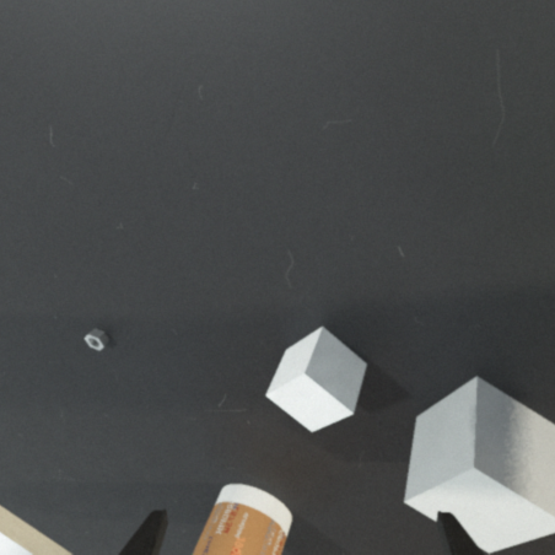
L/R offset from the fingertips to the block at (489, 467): Right: 8.0 centimetres
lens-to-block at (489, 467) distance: 20.4 centimetres
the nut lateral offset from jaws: Left: 13.5 centimetres
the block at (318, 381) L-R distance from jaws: Right: 0.8 centimetres
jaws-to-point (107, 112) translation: Left: 8.8 centimetres, then up: 9.8 centimetres, then forward: 12.6 centimetres
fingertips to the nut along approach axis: 18.0 centimetres
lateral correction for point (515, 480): Right
